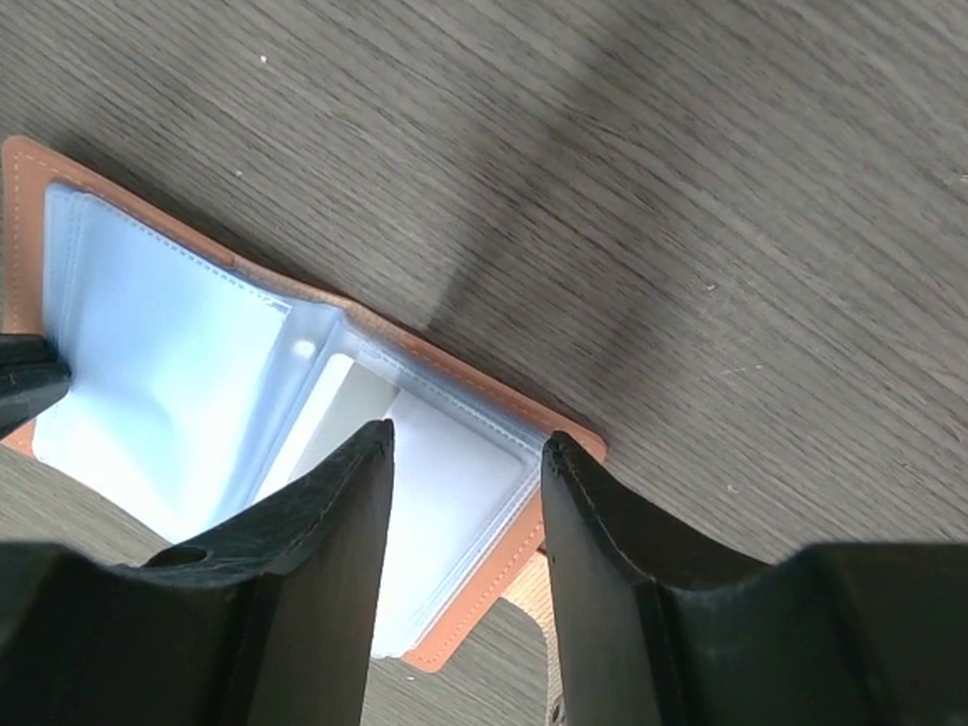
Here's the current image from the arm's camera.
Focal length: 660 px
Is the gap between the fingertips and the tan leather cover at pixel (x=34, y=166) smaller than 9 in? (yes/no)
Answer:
Yes
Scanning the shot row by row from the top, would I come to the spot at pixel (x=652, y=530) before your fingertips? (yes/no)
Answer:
No
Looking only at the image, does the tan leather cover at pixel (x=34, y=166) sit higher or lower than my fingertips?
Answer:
Higher
